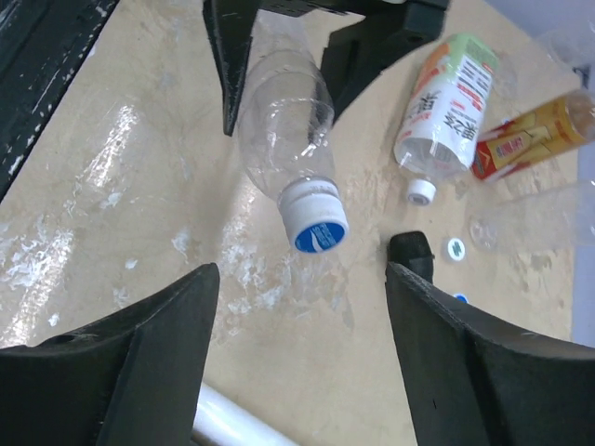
**Perspective aside, which is smaller, the labelled bottle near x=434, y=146 or the white cap near x=310, y=206?**
The white cap

**The spot occupied by the white cap near x=310, y=206 is where the labelled bottle near x=434, y=146 needs to end up; what move in the camera's left/right, up/down and forward/back directions gets it there?**
Left 14.0 cm / down 8.0 cm / back 23.2 cm

